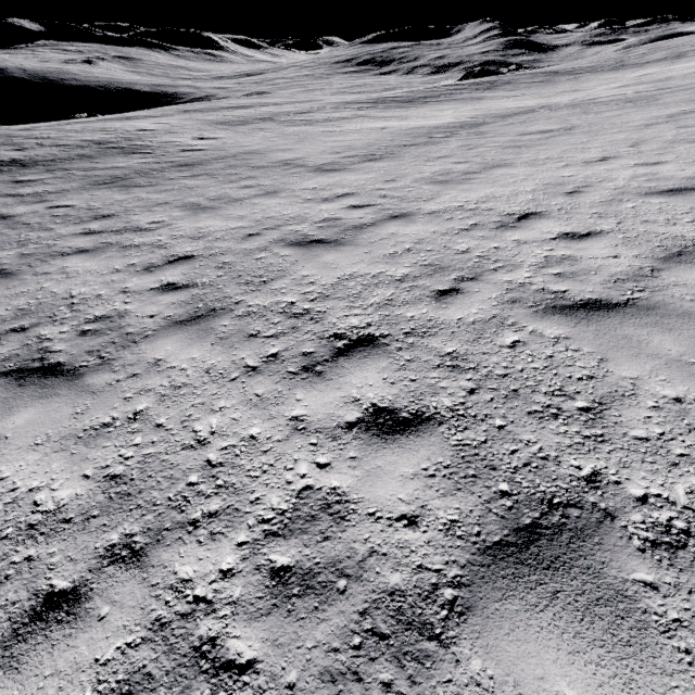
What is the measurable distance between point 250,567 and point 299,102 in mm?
71175

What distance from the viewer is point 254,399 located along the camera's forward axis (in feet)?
10.2

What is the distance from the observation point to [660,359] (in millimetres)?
2797

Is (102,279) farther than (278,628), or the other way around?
(102,279)

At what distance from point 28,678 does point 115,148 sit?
20.4 m

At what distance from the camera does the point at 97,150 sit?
1597cm

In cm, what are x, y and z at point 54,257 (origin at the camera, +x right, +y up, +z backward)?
(-554, 170, -658)

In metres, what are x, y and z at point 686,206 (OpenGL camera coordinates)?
(4.91, 2.03, -5.02)

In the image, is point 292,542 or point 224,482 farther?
point 224,482

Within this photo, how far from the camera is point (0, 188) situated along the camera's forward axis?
11.4 meters

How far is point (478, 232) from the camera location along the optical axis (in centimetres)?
539

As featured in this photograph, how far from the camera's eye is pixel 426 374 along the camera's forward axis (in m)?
3.06

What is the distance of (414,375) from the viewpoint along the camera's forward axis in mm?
3068

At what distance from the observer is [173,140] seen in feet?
57.2

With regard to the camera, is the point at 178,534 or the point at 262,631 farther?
the point at 178,534

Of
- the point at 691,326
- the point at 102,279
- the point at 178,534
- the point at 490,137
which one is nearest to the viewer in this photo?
the point at 178,534

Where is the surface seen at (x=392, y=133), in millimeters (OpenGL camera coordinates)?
(2015, 9591, -15539)

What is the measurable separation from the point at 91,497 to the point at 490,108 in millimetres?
25780

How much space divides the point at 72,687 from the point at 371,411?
7.26 ft

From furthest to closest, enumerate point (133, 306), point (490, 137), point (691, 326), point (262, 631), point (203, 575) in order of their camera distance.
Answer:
point (490, 137) → point (133, 306) → point (691, 326) → point (203, 575) → point (262, 631)

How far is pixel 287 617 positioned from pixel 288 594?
101mm

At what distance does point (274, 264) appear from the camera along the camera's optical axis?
5473 mm

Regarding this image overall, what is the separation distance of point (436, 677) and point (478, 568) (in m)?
0.52
